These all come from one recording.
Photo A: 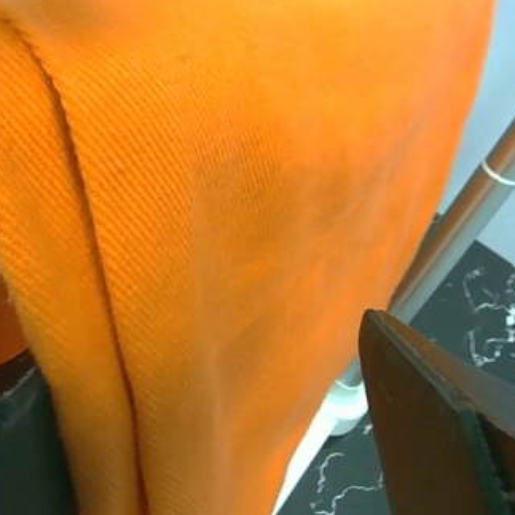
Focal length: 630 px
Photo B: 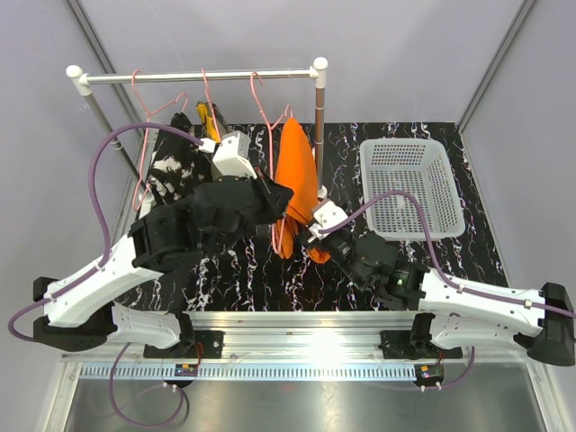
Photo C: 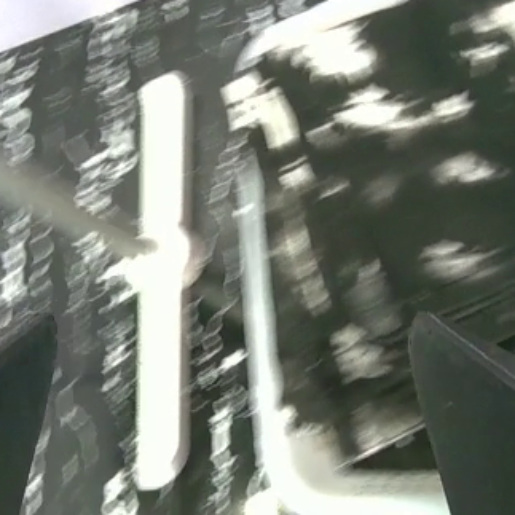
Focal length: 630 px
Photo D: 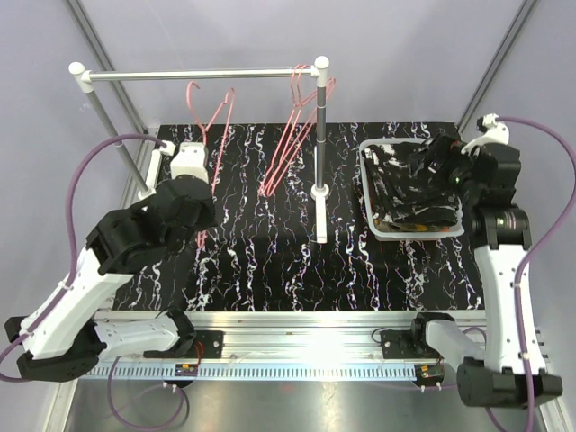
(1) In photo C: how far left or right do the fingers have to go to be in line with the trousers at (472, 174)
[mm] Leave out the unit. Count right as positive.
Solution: 134
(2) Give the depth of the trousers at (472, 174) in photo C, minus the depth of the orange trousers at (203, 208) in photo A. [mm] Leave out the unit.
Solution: 238
